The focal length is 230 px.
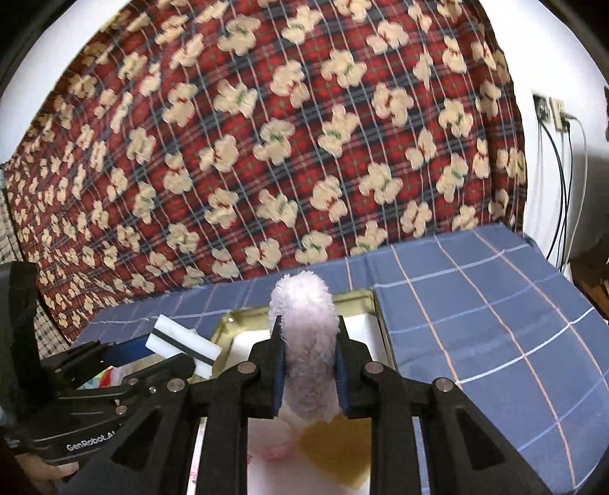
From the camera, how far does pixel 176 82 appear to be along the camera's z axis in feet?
0.848

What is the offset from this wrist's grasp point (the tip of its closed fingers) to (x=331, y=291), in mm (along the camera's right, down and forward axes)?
(37, 10, 237)

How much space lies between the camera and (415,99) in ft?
0.932

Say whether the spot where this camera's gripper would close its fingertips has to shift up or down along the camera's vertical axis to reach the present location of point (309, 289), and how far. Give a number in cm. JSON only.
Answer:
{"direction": "up", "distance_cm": 2.3}

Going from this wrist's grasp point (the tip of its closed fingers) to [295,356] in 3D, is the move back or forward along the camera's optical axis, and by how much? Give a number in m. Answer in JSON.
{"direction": "back", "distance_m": 0.035}

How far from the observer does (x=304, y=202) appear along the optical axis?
0.400m

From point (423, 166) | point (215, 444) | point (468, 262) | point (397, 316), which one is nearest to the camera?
point (215, 444)

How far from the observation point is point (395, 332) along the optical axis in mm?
257

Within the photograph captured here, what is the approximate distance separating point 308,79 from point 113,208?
462mm

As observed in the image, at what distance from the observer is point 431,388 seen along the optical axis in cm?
6.5

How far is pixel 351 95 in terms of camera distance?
11.87 inches

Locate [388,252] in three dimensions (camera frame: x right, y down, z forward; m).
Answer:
(0.148, -0.018, 0.409)

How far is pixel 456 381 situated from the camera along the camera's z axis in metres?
0.171

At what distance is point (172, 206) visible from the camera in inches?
14.98

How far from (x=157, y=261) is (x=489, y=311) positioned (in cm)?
60.9

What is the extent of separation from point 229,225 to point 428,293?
0.352m

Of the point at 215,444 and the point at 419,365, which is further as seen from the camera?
the point at 419,365

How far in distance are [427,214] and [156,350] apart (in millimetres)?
451

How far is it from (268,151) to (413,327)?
1.098ft

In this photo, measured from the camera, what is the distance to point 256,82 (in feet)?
0.936

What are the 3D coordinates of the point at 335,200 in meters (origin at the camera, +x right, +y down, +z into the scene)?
(0.049, -0.108, 0.395)

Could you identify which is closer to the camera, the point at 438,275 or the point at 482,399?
the point at 482,399

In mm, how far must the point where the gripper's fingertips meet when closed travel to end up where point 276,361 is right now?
48

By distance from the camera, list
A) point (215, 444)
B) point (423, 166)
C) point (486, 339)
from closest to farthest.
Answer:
point (215, 444) → point (486, 339) → point (423, 166)

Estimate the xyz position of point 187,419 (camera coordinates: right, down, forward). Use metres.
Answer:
(-0.039, 0.051, 0.056)

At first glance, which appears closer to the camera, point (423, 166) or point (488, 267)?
point (488, 267)

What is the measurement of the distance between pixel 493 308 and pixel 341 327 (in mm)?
251
